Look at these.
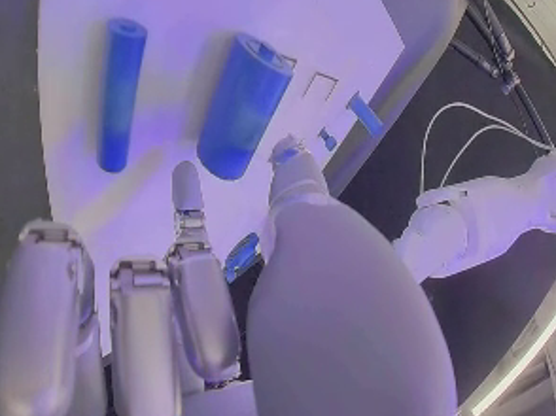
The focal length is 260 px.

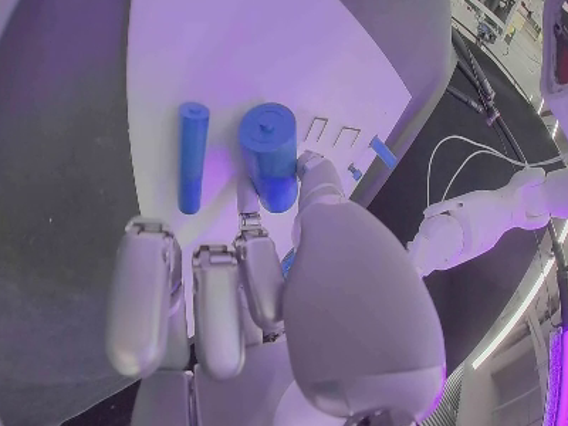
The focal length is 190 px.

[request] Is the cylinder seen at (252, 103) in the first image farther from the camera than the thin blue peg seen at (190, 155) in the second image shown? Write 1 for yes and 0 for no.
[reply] 1
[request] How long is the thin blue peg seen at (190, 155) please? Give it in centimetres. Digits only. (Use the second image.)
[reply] 4.9
